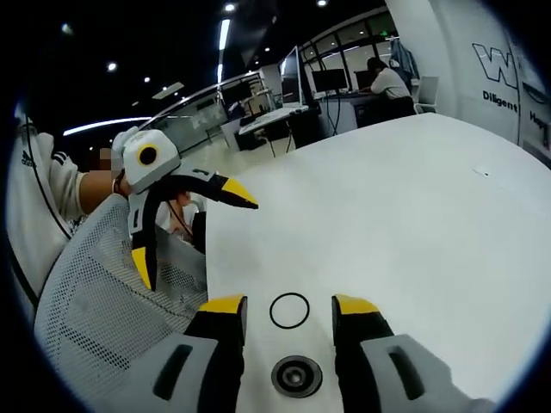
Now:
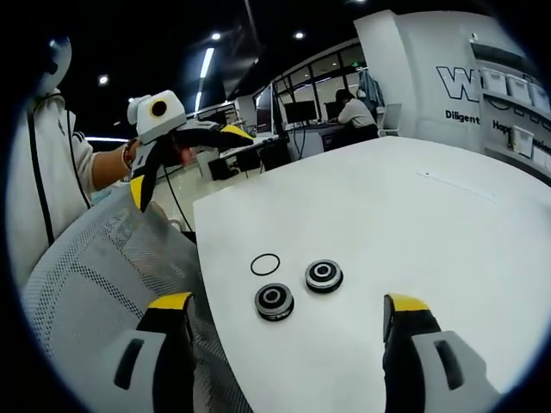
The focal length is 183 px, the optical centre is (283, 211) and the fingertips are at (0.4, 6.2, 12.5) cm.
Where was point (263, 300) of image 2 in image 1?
[283, 381]
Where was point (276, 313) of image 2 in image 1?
[300, 394]
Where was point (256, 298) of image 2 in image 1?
[274, 375]
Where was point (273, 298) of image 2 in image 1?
[295, 381]
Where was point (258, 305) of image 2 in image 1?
[276, 384]
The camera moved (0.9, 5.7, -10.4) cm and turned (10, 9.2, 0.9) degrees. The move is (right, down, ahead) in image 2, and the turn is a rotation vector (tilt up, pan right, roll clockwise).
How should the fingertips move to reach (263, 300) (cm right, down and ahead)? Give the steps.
Same point in image 1: (283, 381)
Lens distortion: too large to triangulate
Depth by eye: about 17.8 cm
Right of the camera: about -2.1 cm
Down from the camera: about 9.5 cm
From the fingertips = (right, down, depth) - fingertips = (-2.1, 9.5, 17.8) - (0.4, 6.2, 12.5) = (-2.5, 3.3, 5.3) cm
Between the fingers? no
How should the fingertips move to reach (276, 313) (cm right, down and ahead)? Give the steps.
Same point in image 1: (300, 394)
Lens distortion: too large to triangulate
Depth by eye: about 16.4 cm
Right of the camera: about -0.8 cm
Down from the camera: about 10.3 cm
From the fingertips = (right, down, depth) - fingertips = (-0.8, 10.3, 16.4) - (0.4, 6.2, 12.5) = (-1.2, 4.1, 3.9) cm
Between the fingers? no
